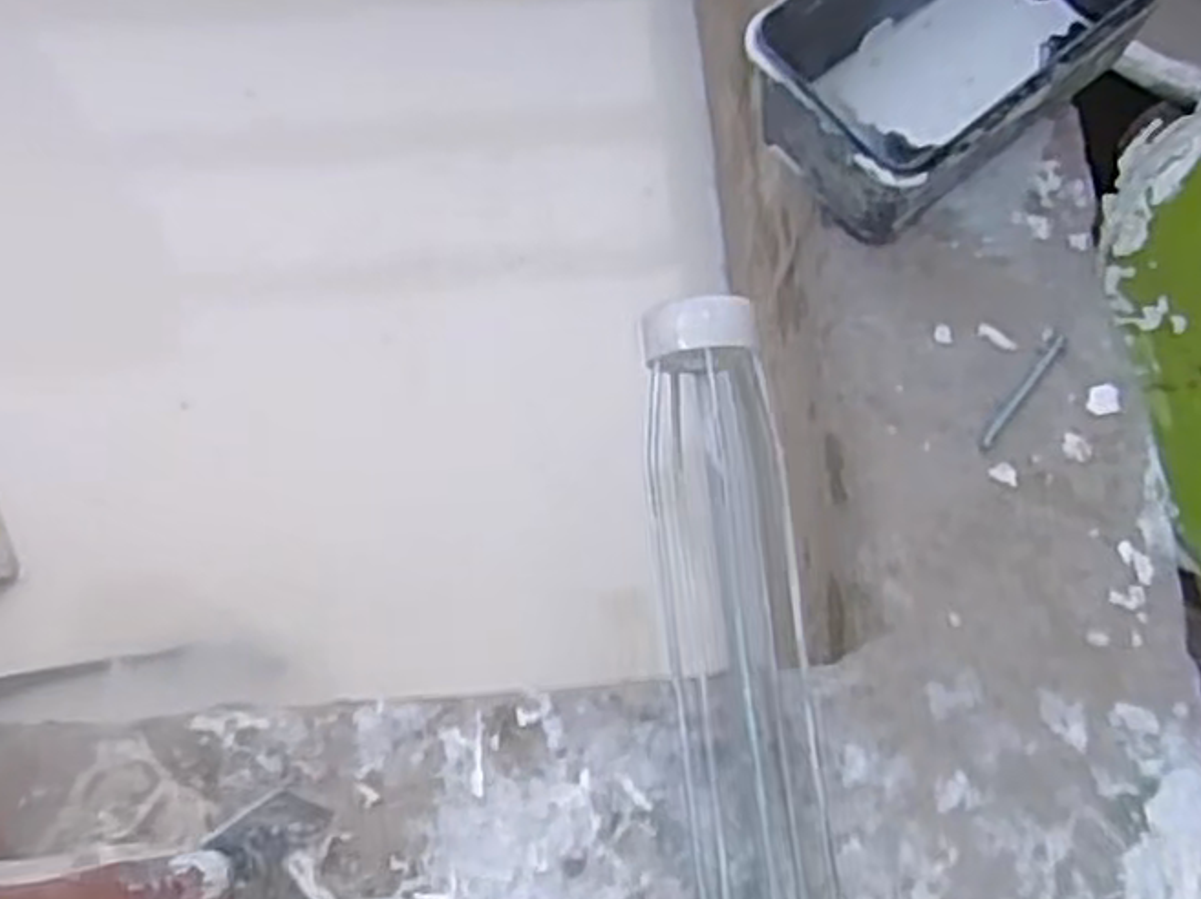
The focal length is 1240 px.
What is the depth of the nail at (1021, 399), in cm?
42.1
